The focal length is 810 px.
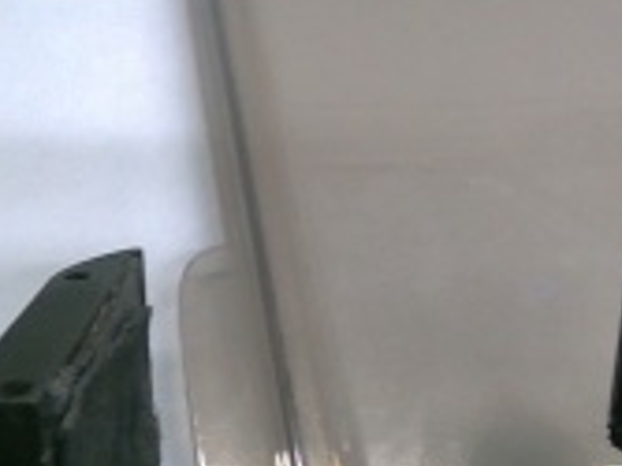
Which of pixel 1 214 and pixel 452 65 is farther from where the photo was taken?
pixel 452 65

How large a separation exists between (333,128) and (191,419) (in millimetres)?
59

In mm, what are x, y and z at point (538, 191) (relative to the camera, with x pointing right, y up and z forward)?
(39, 7, 141)

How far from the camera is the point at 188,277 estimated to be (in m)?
0.12

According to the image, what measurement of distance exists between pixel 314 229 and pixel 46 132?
4.6 centimetres

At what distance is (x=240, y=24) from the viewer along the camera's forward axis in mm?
153

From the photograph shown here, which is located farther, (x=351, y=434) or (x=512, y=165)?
(x=512, y=165)

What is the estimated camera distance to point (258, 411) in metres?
0.11

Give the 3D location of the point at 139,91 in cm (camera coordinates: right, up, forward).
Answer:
(-2.9, 2.4, 13.9)

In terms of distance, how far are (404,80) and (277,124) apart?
0.03 m

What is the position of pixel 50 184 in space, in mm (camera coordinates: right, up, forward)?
(-40, 7, 125)

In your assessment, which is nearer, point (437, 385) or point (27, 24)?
point (437, 385)

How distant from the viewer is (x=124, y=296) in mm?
85

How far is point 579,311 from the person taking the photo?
0.13m

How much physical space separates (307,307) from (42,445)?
6.0 centimetres

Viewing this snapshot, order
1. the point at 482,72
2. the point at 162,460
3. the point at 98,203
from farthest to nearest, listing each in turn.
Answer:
the point at 482,72, the point at 98,203, the point at 162,460

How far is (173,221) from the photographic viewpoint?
0.411 ft

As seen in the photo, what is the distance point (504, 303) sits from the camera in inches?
4.97

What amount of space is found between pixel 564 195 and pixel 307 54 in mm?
53

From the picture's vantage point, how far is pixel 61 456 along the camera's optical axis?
6.5cm

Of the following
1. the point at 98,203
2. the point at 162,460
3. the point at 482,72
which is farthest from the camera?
the point at 482,72

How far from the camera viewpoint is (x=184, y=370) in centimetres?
11.1

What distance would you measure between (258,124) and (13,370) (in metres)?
0.08
